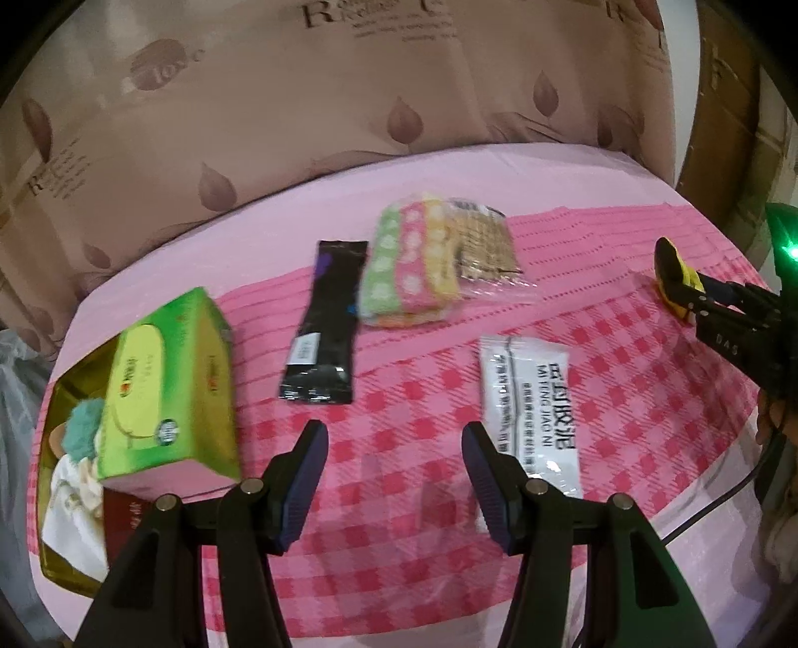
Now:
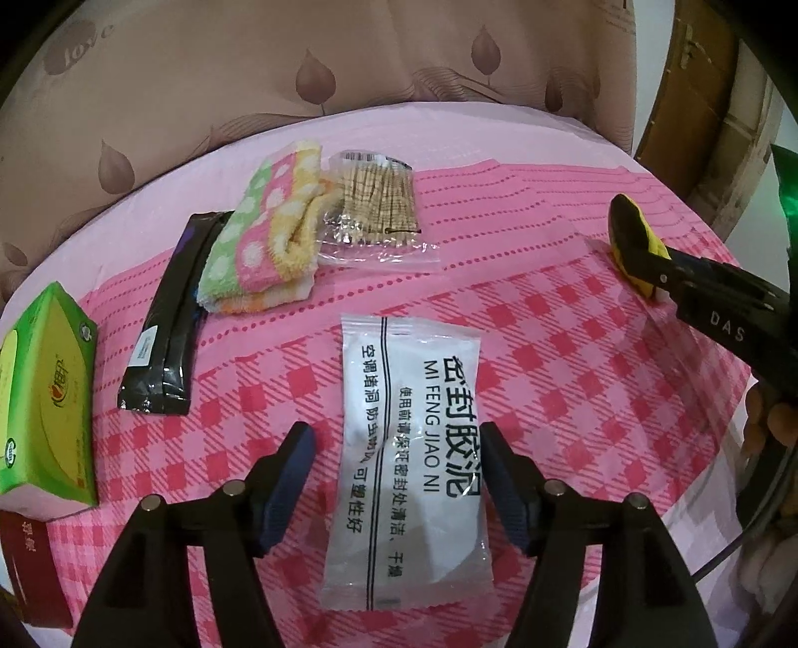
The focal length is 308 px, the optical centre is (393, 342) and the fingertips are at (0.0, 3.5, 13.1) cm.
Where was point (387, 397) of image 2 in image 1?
[515, 389]
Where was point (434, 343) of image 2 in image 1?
[541, 354]
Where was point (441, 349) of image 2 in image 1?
[547, 358]
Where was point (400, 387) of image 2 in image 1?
[522, 382]
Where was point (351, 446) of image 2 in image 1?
[491, 423]
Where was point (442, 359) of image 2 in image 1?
[548, 364]
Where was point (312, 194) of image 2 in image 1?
[443, 238]
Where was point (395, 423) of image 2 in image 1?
[523, 405]
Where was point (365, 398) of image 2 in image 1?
[499, 390]
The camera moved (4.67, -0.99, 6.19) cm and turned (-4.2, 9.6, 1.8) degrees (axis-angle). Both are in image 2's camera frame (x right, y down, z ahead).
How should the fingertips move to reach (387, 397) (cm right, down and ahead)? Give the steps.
In image 1: (515, 389)
Lens distortion: too large to triangulate
Estimated depth: about 11.6 cm
Right of the camera = (x - centre x) * depth / focal length = (387 - 393) * 11.6 / 308 = -0.2 cm
Down from the camera = (y - centre y) * depth / focal length = (397 - 342) * 11.6 / 308 = 2.1 cm
Offset = (right, down, depth) - fingertips = (-0.2, 2.1, 11.6) - (0.0, 3.5, 13.1) = (-0.2, -1.4, -1.5) cm
If I closed now, would that point be between the fingertips? maybe
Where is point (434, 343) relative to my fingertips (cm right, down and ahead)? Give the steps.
In image 1: (541, 354)
Lens distortion: too large to triangulate
Estimated depth: about 12.6 cm
Right of the camera = (x - centre x) * depth / focal length = (434 - 393) * 12.6 / 308 = 1.7 cm
Down from the camera = (y - centre y) * depth / focal length = (343 - 342) * 12.6 / 308 = 0.0 cm
Offset = (right, down, depth) - fingertips = (1.7, 0.0, 12.6) - (0.0, 3.5, 13.1) = (1.7, -3.5, -0.5) cm
If I closed now, would that point be between the fingertips? no
